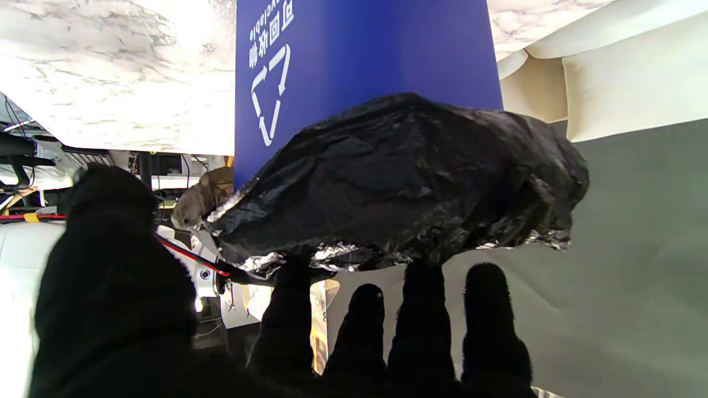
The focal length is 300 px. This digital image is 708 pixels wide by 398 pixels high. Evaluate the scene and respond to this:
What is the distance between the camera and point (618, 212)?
17.95 inches

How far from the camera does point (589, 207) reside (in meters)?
0.488

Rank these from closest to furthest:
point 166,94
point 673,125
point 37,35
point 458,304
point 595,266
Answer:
1. point 37,35
2. point 673,125
3. point 595,266
4. point 166,94
5. point 458,304

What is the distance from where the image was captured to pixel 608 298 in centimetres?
46.4

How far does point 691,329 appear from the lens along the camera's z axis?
384 mm

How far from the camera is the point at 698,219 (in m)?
0.385

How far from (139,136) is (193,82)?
1.251 feet

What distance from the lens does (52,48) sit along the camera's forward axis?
38.6 centimetres

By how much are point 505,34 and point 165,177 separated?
138.9cm

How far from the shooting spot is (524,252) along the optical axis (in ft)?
1.865

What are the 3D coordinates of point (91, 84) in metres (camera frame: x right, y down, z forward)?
(-0.418, -0.207, 0.487)

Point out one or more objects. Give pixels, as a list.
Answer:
- bin wall [359,56]

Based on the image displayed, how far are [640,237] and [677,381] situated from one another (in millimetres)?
193

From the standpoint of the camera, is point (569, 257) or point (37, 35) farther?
point (569, 257)

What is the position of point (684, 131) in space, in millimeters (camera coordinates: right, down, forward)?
(455, -108, 399)

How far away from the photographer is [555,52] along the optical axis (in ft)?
1.670

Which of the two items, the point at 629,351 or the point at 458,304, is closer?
the point at 629,351

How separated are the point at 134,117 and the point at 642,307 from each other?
0.961m
